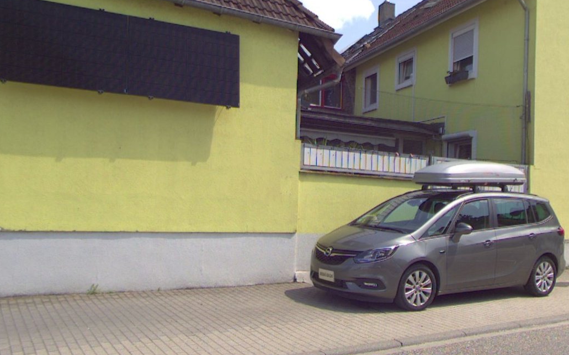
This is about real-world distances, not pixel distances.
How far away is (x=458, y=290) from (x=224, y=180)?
13.3 feet

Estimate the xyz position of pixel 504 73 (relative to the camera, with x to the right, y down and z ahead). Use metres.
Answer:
(5.10, -2.30, 12.66)

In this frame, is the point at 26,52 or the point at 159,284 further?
the point at 159,284

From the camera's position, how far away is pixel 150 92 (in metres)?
7.91

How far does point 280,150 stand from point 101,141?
2845mm

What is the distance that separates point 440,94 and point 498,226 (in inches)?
289

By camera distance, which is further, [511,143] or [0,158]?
[511,143]

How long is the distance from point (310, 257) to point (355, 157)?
2.60 metres

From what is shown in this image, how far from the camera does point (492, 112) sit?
12902 mm

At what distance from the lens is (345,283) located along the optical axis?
7.32 m

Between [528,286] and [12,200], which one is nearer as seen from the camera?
[12,200]

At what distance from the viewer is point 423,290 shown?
7458mm

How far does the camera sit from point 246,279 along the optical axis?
28.9 ft

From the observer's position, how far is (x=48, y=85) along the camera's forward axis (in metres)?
7.53

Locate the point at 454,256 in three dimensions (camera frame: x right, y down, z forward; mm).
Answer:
(2440, 1090, 7768)

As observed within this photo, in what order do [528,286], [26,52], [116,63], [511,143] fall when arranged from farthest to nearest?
[511,143]
[528,286]
[116,63]
[26,52]

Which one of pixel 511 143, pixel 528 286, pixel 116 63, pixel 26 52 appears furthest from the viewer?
pixel 511 143

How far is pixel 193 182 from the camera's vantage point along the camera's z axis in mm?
8394

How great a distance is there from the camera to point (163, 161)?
8191 mm

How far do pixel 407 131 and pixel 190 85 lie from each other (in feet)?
28.3

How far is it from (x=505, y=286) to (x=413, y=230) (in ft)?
8.52

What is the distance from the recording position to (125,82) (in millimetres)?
7820

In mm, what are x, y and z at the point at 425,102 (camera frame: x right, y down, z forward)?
(4001, -2056, 15509)
